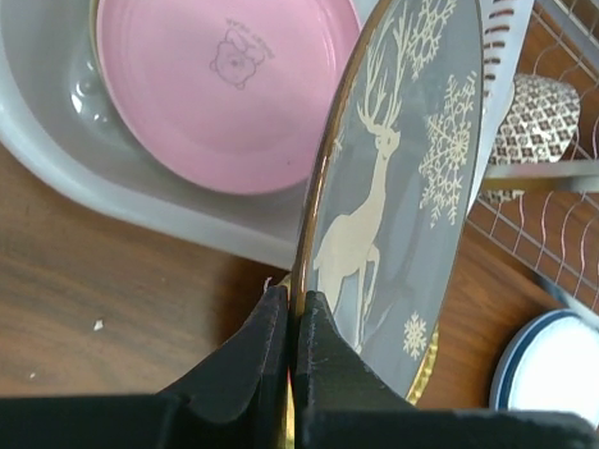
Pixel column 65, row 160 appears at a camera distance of 21.0cm.
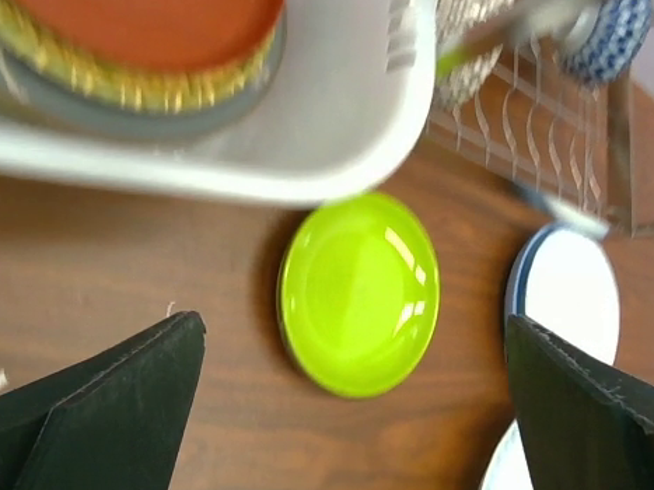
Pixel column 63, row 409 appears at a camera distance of 8.6cm.
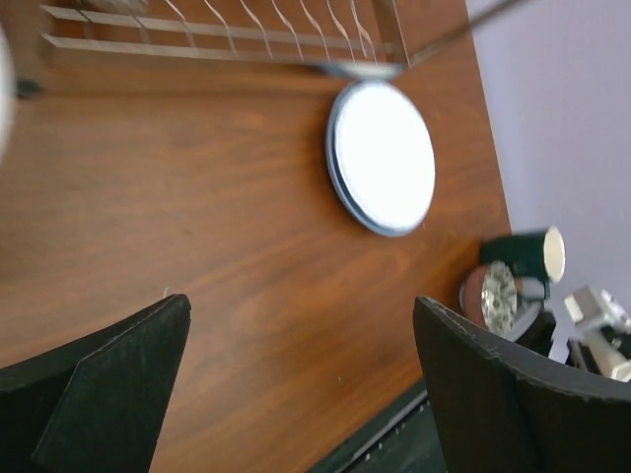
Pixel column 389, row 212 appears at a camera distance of 47.1cm.
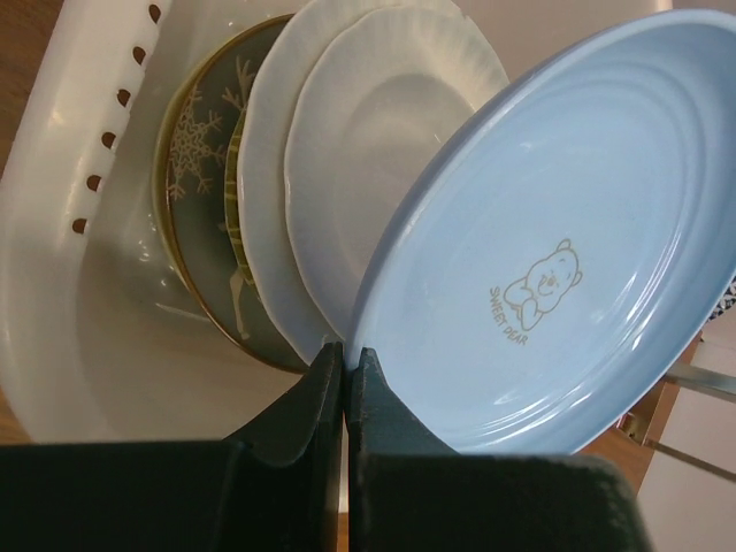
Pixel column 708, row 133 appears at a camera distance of 16.9cm.
